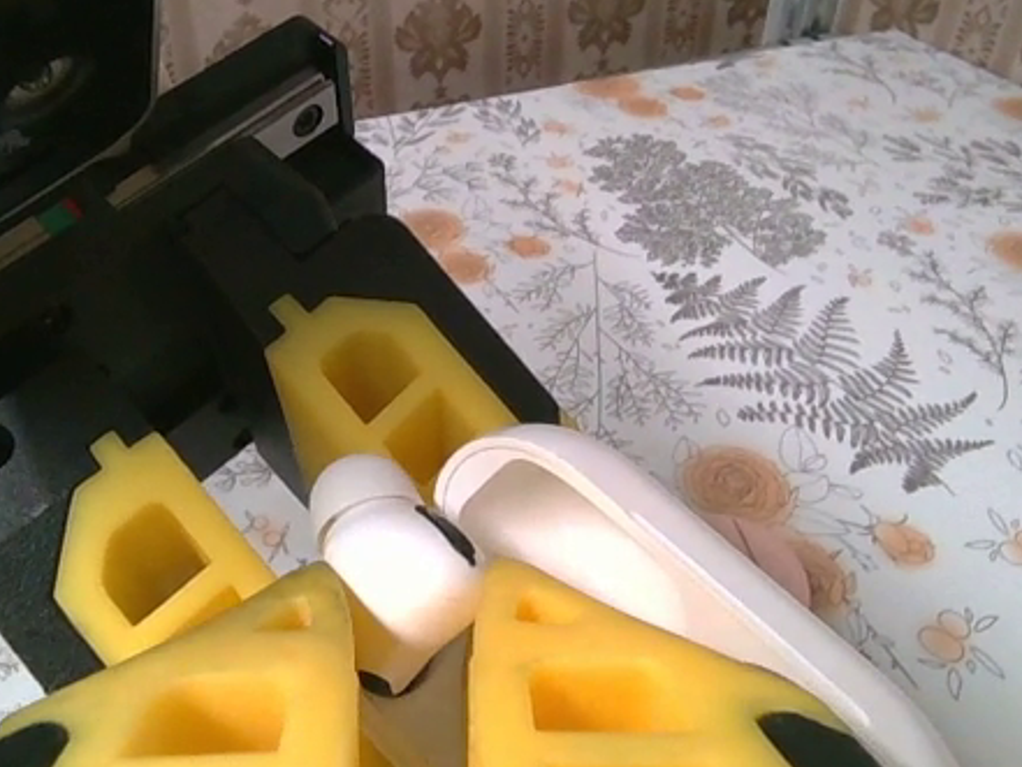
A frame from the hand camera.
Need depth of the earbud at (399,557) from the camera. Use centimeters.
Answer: It's about 8.6 centimeters away.
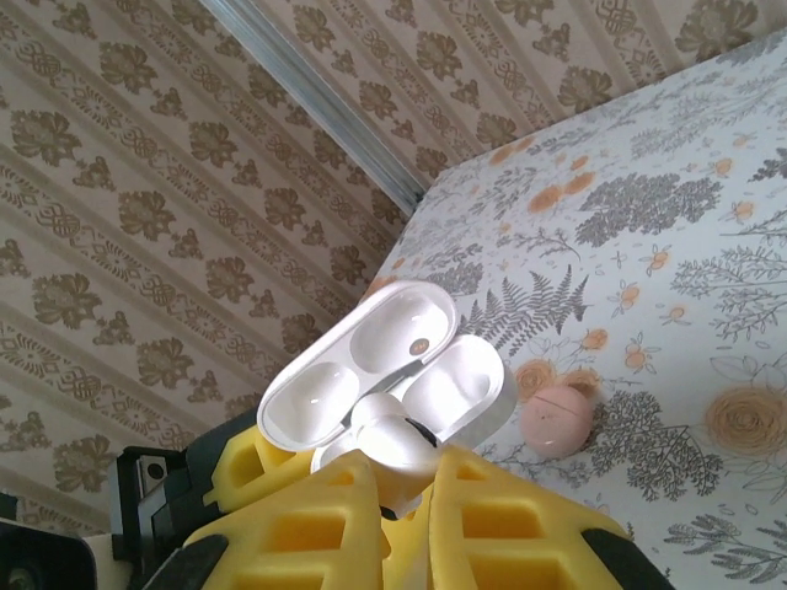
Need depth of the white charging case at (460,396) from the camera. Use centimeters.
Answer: It's about 12.1 centimeters away.
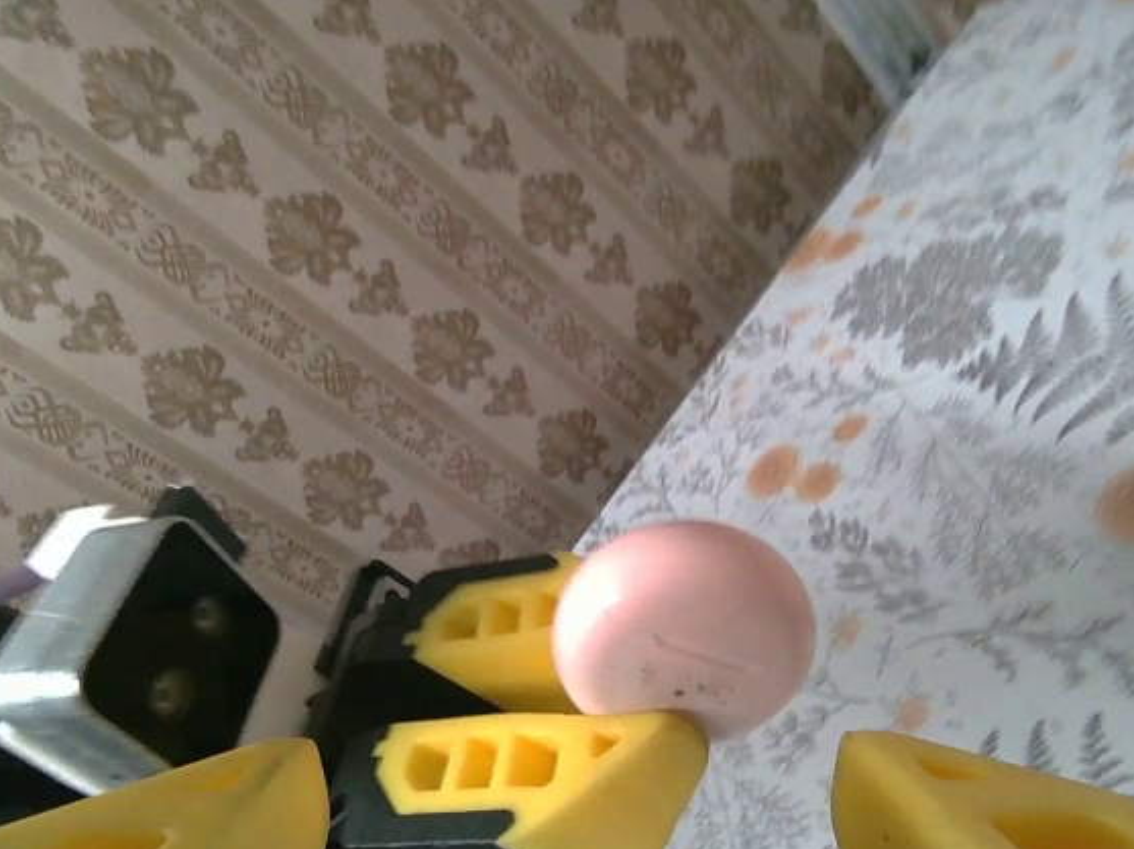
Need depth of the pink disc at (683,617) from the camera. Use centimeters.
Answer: It's about 13.7 centimeters away.
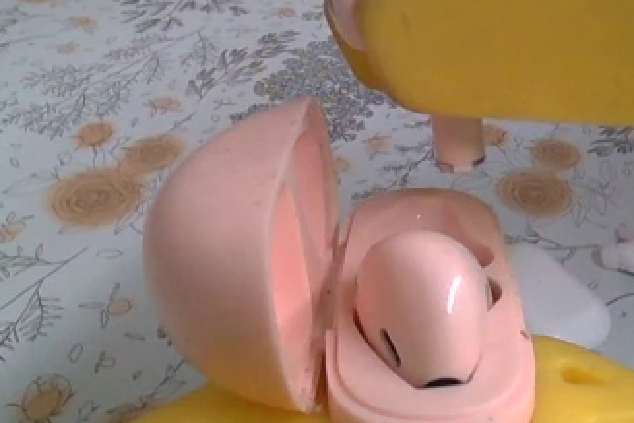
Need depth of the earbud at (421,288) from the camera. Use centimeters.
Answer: It's about 7.1 centimeters away.
